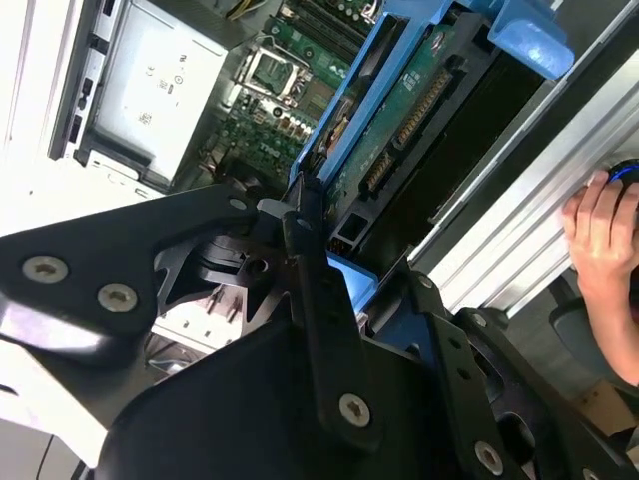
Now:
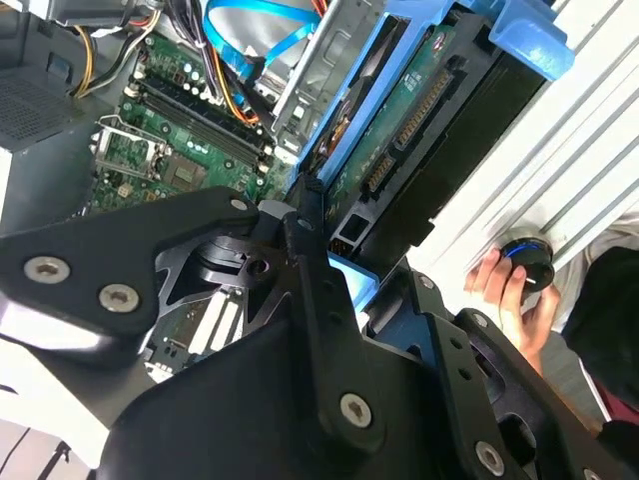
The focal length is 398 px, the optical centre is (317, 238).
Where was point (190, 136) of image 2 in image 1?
[332, 60]
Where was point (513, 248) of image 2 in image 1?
[620, 168]
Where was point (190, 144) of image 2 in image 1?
[333, 68]
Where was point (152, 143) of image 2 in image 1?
[295, 67]
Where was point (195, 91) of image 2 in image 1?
[349, 12]
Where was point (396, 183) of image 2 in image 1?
moved
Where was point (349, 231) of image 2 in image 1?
moved
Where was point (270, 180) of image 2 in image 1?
hidden
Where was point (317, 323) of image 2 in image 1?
on the gripper
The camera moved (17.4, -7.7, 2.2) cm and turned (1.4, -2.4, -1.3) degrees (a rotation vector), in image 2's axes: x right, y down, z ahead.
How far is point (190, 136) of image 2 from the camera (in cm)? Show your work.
In image 1: (332, 60)
Lens distortion: small
Without the rotation = (332, 60) rotated by (-1.4, 2.4, 1.3) degrees = (352, 72)
Parallax in x = 352 − 190 = 162 px
Pixels from centre = 352 − 317 = 35 px
Depth = (focal length × move right − pixels from centre × move ahead) / parallax = (398 × 17.4 − 35 × 2.2) / 162 = (6925.2 − 77) / 162 = 6848.2 / 162 = 42.3 cm
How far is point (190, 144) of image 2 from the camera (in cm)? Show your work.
In image 1: (333, 68)
Lens distortion: small
Without the rotation = (333, 68) rotated by (-1.4, 2.4, 1.3) degrees = (353, 80)
Parallax in x = 353 − 190 = 163 px
Pixels from centre = 353 − 317 = 36 px
Depth = (focal length × move right − pixels from centre × move ahead) / parallax = (398 × 17.4 − 36 × 2.2) / 163 = (6925.2 − 79.2) / 163 = 6846 / 163 = 42.0 cm
